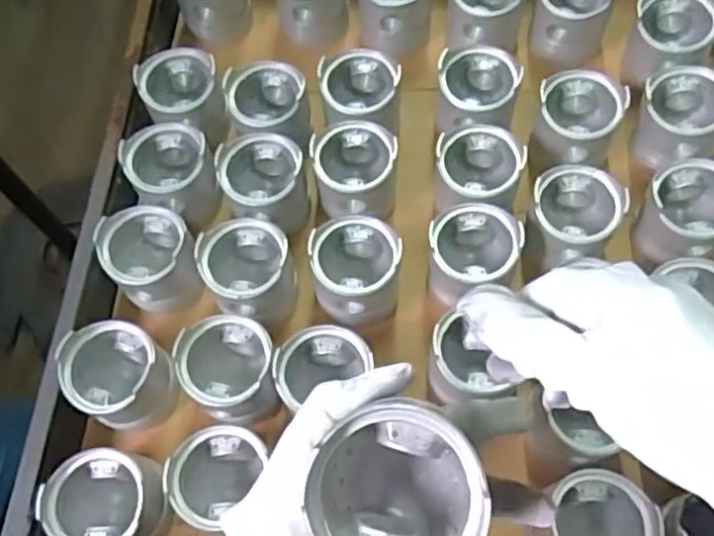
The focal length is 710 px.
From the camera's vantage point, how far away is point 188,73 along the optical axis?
78.2 centimetres

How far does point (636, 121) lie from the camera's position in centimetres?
74.1

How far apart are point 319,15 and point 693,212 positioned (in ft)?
1.54

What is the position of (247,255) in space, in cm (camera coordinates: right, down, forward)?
(-11.0, -1.2, 70.8)

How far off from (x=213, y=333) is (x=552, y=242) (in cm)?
33.4

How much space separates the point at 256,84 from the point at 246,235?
20.1 cm

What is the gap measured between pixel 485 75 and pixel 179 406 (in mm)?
471

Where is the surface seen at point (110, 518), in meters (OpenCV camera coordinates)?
(-0.217, 0.220, 0.620)

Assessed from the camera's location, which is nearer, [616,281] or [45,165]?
[616,281]

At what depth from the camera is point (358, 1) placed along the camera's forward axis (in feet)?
2.75

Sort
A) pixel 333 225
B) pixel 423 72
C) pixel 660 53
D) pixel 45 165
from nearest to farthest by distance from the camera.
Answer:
pixel 333 225 < pixel 660 53 < pixel 423 72 < pixel 45 165

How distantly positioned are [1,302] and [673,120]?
1271 mm

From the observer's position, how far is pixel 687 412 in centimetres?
27.7

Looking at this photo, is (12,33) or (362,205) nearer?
(362,205)

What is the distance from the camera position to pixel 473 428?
407mm

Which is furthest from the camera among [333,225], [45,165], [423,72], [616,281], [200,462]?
[45,165]

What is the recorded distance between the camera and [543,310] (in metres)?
0.32

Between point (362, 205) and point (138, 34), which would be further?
point (138, 34)

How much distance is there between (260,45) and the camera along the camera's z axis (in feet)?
2.93

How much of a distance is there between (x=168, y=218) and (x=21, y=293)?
0.87 meters

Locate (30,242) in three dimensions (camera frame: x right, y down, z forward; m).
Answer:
(-0.660, -0.051, 1.424)

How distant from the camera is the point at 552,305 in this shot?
31.8 cm

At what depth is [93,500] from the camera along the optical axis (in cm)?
61.6
